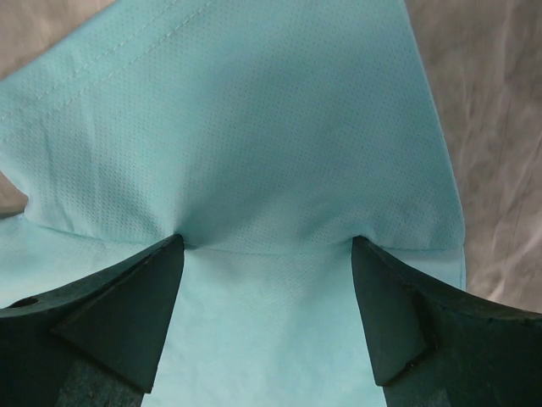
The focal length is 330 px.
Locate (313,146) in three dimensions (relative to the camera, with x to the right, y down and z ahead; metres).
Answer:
(0.014, -0.021, 0.127)

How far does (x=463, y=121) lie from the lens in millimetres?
119

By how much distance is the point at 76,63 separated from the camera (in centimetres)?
11.8

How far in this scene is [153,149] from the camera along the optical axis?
13.3cm

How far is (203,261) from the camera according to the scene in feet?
0.518

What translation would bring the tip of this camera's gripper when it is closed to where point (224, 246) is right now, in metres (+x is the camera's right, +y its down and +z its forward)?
(-0.019, 0.002, 0.003)

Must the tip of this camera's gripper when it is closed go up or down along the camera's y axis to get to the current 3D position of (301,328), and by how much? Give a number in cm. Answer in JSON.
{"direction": "down", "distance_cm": 4.9}

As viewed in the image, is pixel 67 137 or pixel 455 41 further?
pixel 67 137

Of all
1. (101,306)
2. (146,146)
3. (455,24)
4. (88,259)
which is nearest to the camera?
(101,306)

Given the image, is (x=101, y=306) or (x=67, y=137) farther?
(x=67, y=137)

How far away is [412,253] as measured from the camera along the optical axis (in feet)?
0.483

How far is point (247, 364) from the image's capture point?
0.194 meters

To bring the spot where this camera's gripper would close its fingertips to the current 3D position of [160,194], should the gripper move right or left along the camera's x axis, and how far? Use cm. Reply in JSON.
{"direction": "left", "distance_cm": 4.5}

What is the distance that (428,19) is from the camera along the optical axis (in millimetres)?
104

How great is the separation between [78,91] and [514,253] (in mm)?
192

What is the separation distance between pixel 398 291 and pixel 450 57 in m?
0.079

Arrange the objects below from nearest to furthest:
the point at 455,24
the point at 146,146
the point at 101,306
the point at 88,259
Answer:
the point at 101,306, the point at 455,24, the point at 146,146, the point at 88,259

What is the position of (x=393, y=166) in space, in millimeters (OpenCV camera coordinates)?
(45, -14, 129)

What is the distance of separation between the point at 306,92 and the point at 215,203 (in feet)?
0.192

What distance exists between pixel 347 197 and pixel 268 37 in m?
0.066

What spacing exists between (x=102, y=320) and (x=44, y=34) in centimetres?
10.1

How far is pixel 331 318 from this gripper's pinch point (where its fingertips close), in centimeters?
5.8

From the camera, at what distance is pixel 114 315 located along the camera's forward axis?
8.7 cm

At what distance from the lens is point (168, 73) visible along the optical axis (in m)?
0.118

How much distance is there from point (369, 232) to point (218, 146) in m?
0.073

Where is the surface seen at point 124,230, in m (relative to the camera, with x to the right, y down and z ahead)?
(-0.070, 0.013, 0.151)

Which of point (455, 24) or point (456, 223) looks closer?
point (455, 24)
